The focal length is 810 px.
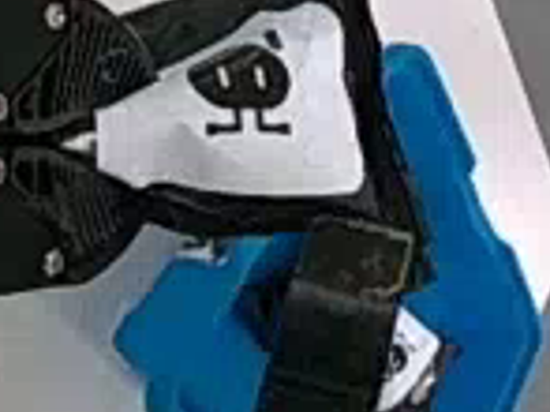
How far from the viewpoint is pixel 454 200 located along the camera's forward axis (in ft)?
1.688

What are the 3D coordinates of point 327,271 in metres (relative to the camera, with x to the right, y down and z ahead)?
(0.014, 0.017, 0.214)

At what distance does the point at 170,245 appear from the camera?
426 mm

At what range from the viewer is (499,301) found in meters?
0.583

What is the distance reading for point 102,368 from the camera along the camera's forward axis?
41.3cm

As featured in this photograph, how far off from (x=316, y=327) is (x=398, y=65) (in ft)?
0.784

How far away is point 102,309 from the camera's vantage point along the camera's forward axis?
406 mm

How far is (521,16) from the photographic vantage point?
7.206ft

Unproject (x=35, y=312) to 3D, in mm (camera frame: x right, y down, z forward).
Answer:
(-103, 46, 382)

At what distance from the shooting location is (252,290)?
47.7cm

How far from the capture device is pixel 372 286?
0.695 ft

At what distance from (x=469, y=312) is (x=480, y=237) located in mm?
84

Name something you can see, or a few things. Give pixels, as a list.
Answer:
- black pouch (260,117)
